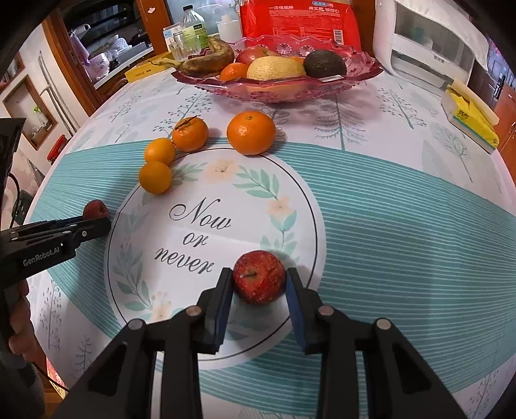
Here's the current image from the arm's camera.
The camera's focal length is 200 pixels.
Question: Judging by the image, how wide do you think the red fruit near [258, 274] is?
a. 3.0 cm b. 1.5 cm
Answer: a. 3.0 cm

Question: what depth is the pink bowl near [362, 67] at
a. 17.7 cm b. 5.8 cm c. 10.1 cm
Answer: a. 17.7 cm

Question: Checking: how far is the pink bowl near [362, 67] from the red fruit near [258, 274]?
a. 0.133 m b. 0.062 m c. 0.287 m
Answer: c. 0.287 m

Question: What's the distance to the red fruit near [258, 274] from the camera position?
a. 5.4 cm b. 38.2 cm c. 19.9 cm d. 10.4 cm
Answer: d. 10.4 cm

